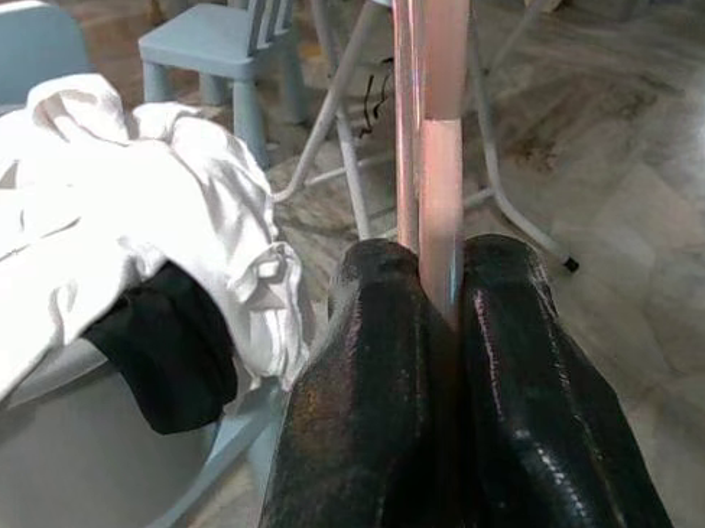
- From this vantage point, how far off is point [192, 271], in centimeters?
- 34.7 centimeters.
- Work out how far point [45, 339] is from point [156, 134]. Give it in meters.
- I get 0.188 meters.
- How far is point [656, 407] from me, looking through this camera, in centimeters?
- It's about 98.1 centimeters away.
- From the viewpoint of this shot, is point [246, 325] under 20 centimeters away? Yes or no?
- No
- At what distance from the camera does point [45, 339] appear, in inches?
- Somewhere near 12.2 inches.
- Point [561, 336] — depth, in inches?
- It's about 2.6 inches away.
